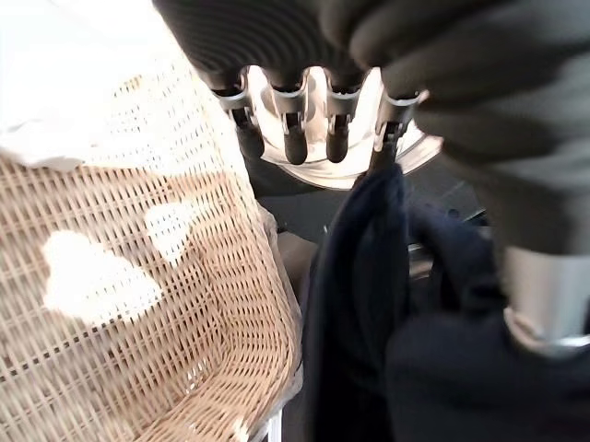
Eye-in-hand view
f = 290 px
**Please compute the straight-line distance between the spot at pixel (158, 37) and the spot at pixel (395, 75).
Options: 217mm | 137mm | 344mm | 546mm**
217mm

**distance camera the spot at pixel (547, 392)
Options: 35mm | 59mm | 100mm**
100mm

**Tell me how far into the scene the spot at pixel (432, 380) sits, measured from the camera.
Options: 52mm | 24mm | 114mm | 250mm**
114mm

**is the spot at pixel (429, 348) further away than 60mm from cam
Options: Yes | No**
Yes

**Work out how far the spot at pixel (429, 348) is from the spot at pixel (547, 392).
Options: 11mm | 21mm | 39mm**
39mm

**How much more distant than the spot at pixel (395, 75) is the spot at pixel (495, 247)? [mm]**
24mm.

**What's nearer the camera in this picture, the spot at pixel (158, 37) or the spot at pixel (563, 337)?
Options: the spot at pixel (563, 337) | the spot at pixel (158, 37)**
the spot at pixel (563, 337)

